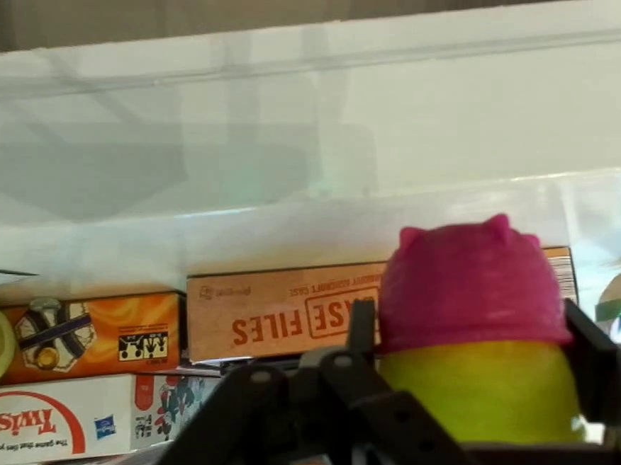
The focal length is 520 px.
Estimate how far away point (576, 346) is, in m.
0.143
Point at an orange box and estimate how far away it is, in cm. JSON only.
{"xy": [100, 337], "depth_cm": 35.4}
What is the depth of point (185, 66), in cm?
25.1
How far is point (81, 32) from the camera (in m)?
0.652
